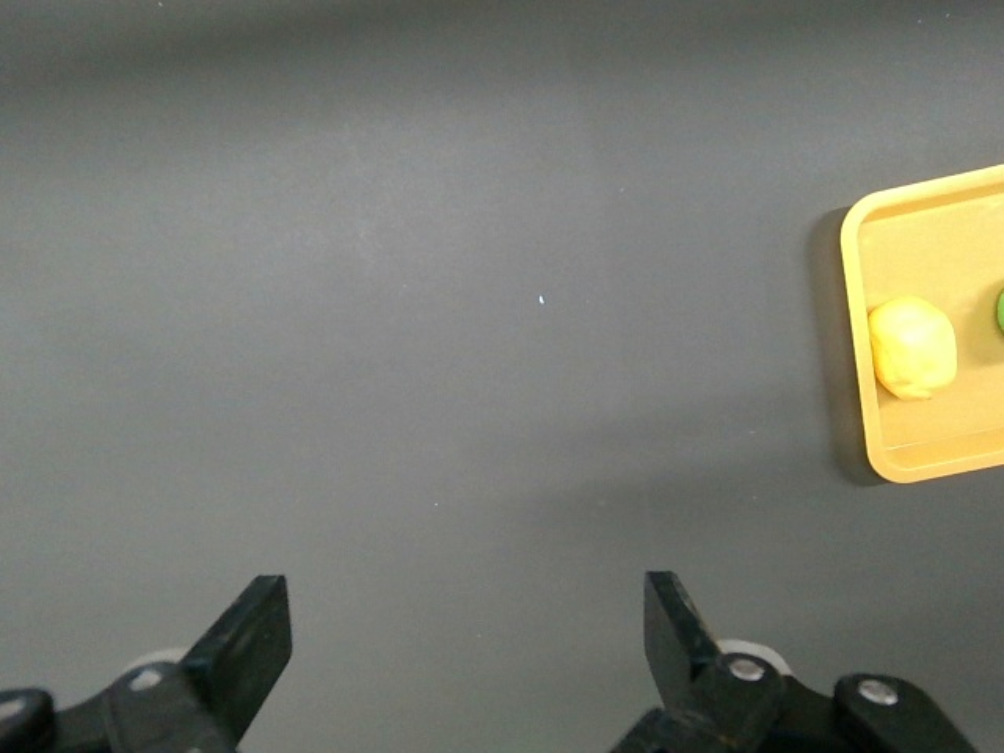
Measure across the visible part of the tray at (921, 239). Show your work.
Actual span ≈ 25.8 cm
Edge pixels: (922, 184), (922, 479)
Span in pixels = 479 - 184 = 295 px
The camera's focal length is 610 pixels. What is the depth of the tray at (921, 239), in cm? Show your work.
Depth = focal length × actual span / span in pixels = 610 × 25.8 / 295 = 53.3 cm
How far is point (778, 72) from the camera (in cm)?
52.3
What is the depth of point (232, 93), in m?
0.53
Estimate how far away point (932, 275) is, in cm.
54.0
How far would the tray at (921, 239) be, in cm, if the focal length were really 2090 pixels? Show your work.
Depth = focal length × actual span / span in pixels = 2090 × 25.8 / 295 = 182.8 cm
